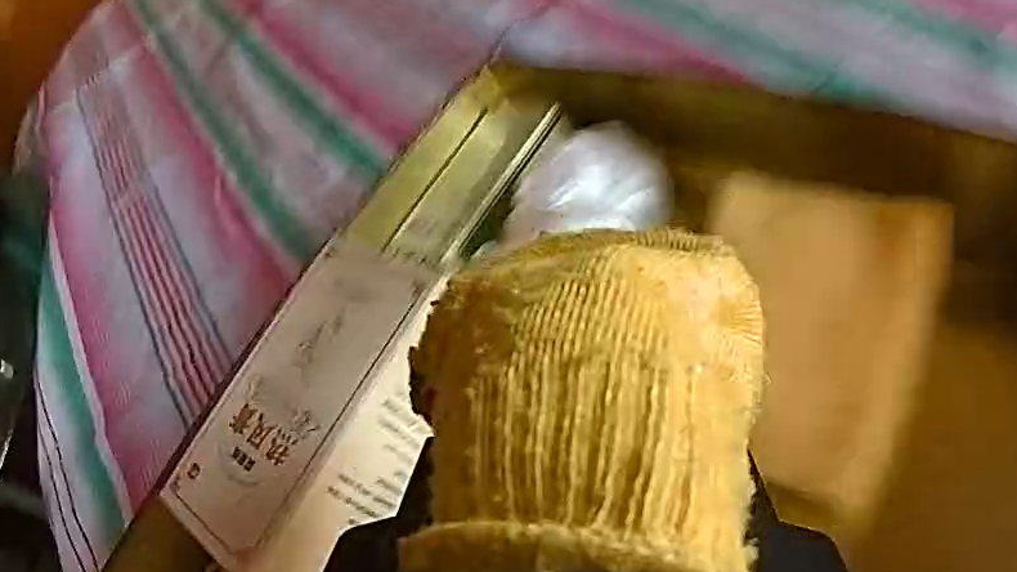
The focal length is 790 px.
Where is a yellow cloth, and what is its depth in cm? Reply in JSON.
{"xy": [586, 378], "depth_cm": 7.9}
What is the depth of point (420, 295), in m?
0.20
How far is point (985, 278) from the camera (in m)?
0.20
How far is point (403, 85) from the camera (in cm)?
35.5
